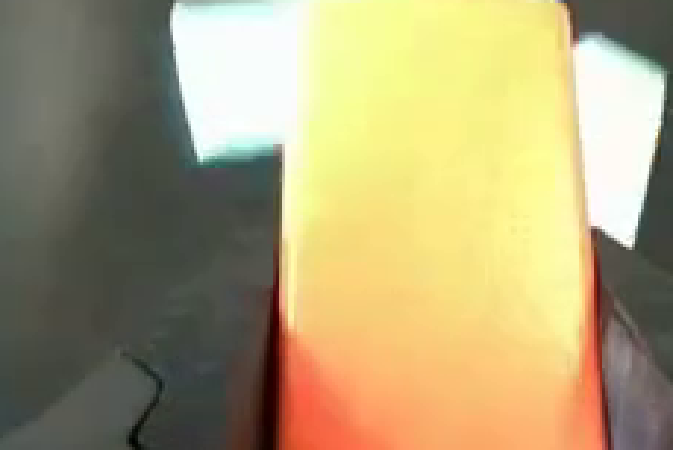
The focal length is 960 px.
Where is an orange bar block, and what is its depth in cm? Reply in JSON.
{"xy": [442, 427], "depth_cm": 7.8}
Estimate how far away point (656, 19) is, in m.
0.332
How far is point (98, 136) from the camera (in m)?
0.255
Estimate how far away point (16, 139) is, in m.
0.248
